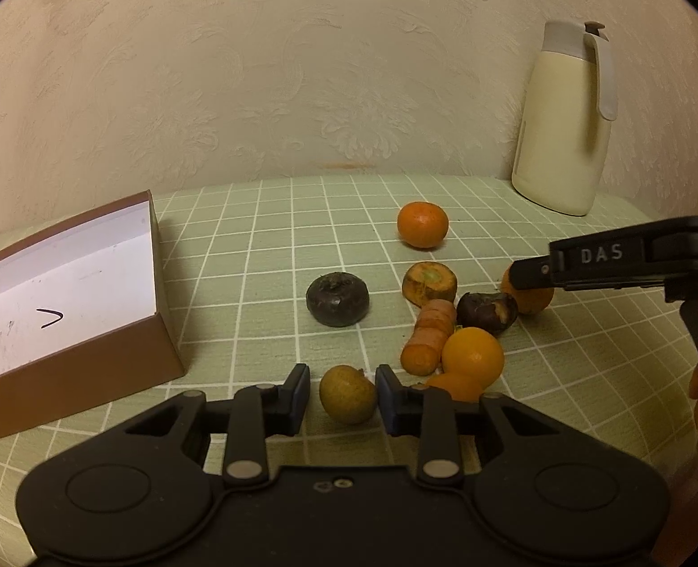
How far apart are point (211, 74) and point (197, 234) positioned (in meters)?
0.220

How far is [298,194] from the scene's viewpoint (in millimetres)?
370

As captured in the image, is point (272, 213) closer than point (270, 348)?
No

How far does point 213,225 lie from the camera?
12.33 inches

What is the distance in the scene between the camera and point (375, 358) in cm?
18.5

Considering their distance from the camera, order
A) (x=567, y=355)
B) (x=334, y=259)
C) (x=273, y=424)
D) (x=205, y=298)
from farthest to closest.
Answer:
(x=334, y=259) → (x=205, y=298) → (x=567, y=355) → (x=273, y=424)

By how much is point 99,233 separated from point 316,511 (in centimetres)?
34.2

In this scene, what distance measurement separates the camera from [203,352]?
184 mm

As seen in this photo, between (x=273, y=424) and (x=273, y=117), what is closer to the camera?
(x=273, y=424)

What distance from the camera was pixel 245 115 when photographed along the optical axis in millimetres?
377

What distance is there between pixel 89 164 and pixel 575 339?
1.964ft

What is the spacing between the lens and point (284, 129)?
399 millimetres

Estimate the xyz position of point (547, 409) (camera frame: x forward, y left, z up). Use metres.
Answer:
(0.152, -0.110, -0.069)

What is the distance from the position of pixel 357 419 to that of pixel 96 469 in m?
0.107

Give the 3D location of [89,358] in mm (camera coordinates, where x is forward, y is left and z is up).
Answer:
(126, 129, -36)

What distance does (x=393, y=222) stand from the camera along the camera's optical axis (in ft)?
1.054

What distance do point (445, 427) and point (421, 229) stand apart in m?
0.206

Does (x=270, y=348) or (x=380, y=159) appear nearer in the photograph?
(x=270, y=348)

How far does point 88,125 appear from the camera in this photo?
12.60 inches

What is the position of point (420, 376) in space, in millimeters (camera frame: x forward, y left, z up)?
(173, -39, -50)

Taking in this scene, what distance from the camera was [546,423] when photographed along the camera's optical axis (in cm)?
7.3

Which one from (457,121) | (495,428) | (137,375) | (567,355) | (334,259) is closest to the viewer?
(495,428)

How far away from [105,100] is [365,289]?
43.4 centimetres
